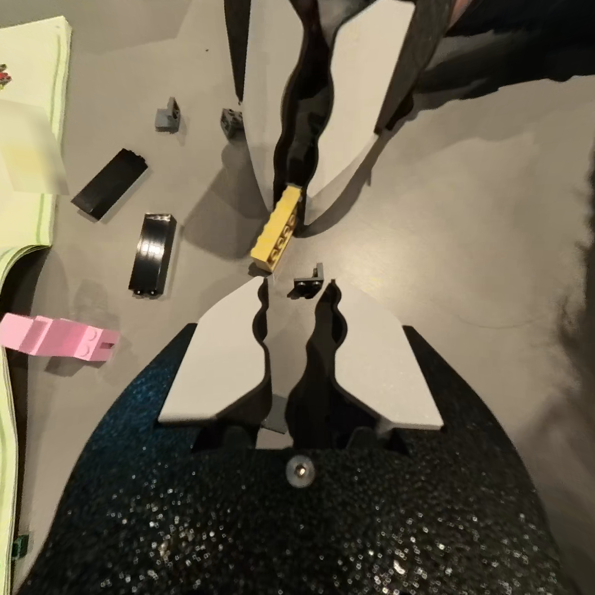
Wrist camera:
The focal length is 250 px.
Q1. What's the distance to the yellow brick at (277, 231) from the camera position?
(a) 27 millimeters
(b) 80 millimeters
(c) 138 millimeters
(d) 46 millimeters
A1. c

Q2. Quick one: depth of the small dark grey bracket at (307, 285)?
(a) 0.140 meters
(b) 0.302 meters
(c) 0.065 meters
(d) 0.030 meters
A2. a

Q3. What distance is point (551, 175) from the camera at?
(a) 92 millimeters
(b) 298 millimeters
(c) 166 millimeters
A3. c

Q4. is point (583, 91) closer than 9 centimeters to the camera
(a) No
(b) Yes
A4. a

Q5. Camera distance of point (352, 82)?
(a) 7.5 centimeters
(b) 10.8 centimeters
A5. b

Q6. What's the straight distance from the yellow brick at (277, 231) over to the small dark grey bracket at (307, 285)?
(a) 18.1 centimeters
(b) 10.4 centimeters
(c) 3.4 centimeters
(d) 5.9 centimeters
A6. c

